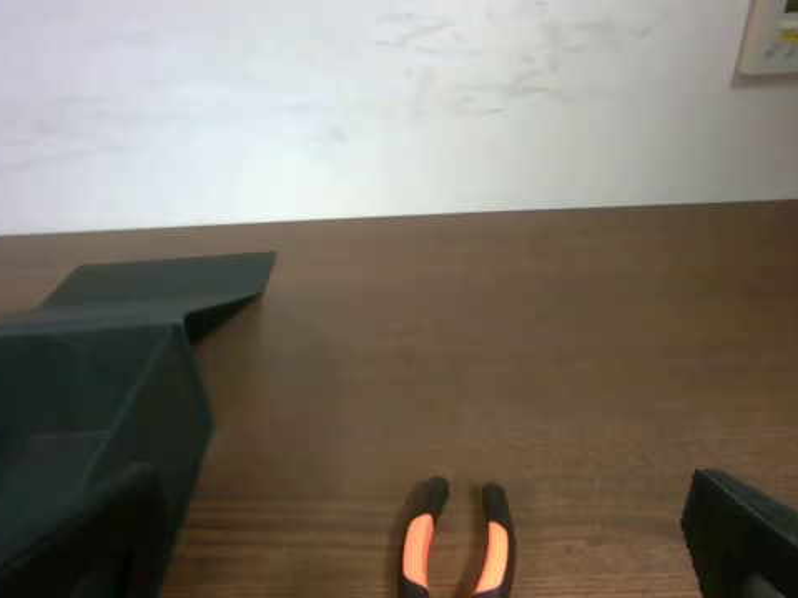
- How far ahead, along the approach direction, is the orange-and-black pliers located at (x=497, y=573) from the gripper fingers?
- Approx. 9.4 centimetres.
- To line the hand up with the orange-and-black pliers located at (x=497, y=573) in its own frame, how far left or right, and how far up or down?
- The gripper should go 3.2 centimetres right and 14.0 centimetres down.
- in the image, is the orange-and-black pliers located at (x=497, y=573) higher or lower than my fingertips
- In the image, the orange-and-black pliers located at (x=497, y=573) appears lower than the fingertips.
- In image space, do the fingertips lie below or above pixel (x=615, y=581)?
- The fingertips appear above pixel (x=615, y=581) in the shot.
